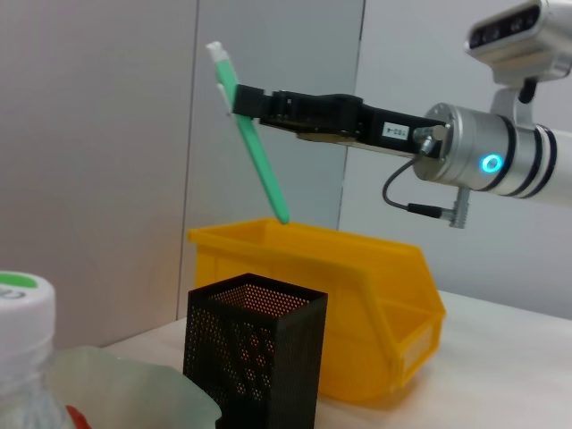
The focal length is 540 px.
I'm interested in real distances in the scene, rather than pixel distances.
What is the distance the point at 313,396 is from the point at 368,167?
0.588 m

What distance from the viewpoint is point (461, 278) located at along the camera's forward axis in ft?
2.912

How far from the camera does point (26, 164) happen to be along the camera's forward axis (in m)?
0.432

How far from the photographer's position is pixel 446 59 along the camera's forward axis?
33.77 inches

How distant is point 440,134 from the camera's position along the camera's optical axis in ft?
1.198

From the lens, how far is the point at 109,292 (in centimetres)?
52.7

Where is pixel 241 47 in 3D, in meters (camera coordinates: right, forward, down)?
(-0.045, 0.637, -0.198)

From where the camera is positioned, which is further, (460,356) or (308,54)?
(308,54)

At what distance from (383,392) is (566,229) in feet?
1.739

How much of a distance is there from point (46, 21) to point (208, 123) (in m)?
0.213

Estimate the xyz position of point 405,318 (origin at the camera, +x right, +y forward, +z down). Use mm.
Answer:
(124, 542, 101)

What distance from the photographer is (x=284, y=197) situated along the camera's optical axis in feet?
2.571

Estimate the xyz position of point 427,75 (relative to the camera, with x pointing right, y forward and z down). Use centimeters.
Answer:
(23.5, 87.2, -22.6)

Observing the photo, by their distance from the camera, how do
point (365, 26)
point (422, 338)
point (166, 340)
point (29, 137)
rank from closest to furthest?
point (29, 137), point (422, 338), point (166, 340), point (365, 26)

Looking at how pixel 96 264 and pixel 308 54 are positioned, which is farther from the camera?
pixel 308 54

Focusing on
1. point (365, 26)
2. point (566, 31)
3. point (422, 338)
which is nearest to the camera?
point (566, 31)

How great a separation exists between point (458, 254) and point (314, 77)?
368mm

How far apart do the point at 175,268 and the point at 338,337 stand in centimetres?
22.8

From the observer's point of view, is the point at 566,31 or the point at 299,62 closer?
the point at 566,31

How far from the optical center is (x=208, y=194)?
63.0 cm

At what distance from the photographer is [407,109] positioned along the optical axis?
0.891m

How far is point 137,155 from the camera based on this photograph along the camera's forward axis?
1.727 ft

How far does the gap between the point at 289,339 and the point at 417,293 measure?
0.235 meters
